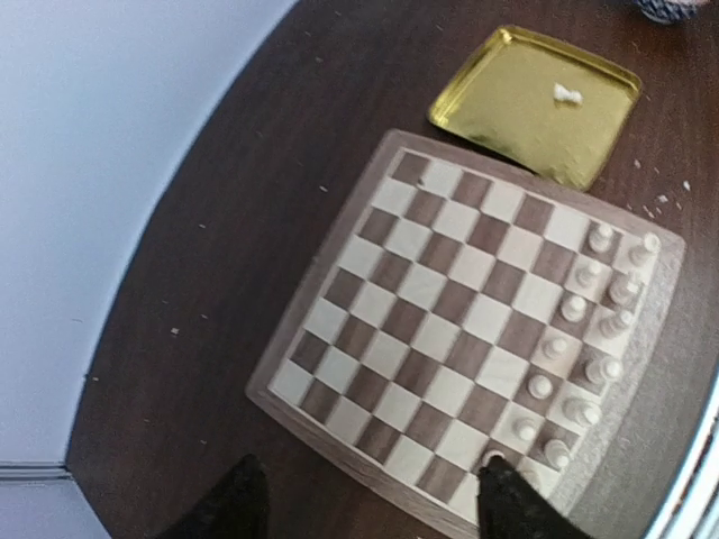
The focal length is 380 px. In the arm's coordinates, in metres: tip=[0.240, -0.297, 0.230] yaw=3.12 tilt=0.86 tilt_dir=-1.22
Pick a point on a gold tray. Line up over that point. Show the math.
Gold tray: at (498, 103)
Spot straight below the gripper: (471, 437)
Offset right in the picture ~ 0.057 m
Offset up in the picture ~ 0.308 m
Picture right, in the arm's axes = (cos(yaw), sin(yaw)) = (cos(3.12), sin(3.12)) = (-1.000, 0.022)
Picture up, in the arm's axes = (-sin(yaw), cos(yaw)) = (-0.022, -1.000)
Move = offset right * picture right + offset up * picture up = 0.057 * (-1.000, 0.022) + 0.308 * (-0.022, -1.000) = (-0.064, -0.307) m
New position = tip + move = (0.240, -0.297) + (-0.064, -0.307) = (0.176, -0.604) m
Length of the move = sqrt((-0.064)**2 + (-0.307)**2) = 0.314 m
Lined up before the move (within 0.02 m)? 0.314 >= 0.02, so no
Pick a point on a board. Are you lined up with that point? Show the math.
Board: at (398, 365)
Spot straight below the gripper: (471, 437)
Offset right in the picture ~ -0.054 m
Offset up in the picture ~ 0.057 m
Picture right, in the arm's axes = (cos(yaw), sin(yaw)) = (cos(3.12), sin(3.12)) = (-1.000, 0.022)
Picture up, in the arm's axes = (-sin(yaw), cos(yaw)) = (-0.022, -1.000)
Move = offset right * picture right + offset up * picture up = -0.054 * (-1.000, 0.022) + 0.057 * (-0.022, -1.000) = (0.053, -0.058) m
New position = tip + move = (0.240, -0.297) + (0.053, -0.058) = (0.293, -0.355) m
Length of the move = sqrt(0.053**2 + (-0.058)**2) = 0.079 m
Lined up (within 0.02 m)? 0.079 >= 0.02, so no
